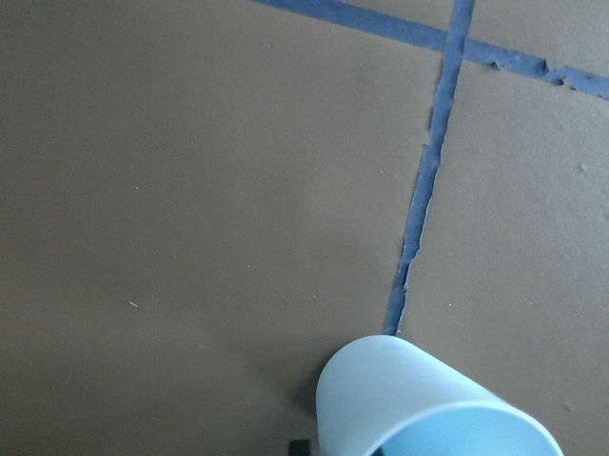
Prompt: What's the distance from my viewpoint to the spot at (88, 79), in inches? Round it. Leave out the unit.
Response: 7

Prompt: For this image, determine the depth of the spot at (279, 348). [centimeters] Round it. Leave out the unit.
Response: 21

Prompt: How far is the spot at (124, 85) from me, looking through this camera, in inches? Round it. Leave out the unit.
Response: 7

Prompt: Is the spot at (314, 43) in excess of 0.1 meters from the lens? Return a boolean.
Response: True

